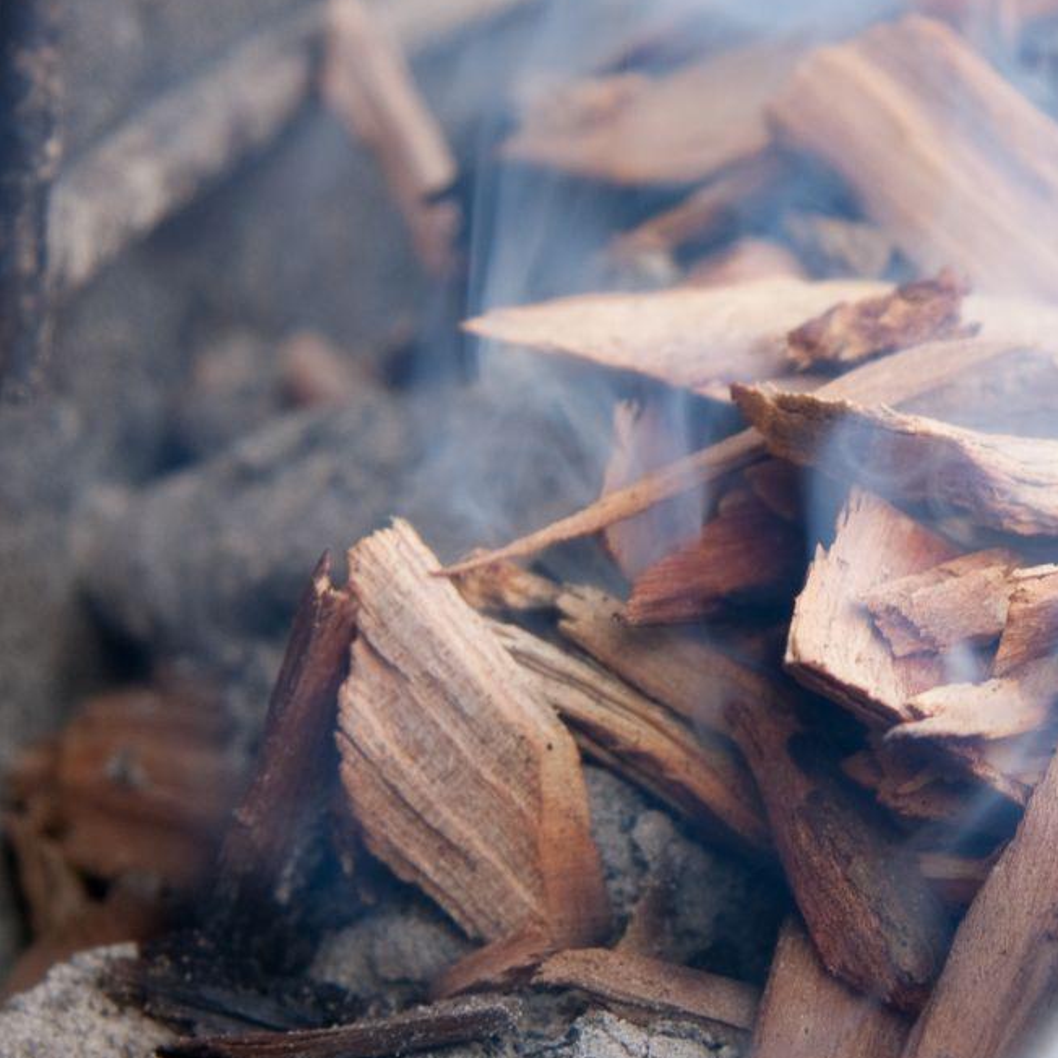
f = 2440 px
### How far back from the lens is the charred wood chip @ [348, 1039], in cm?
It's about 25.6 cm away.

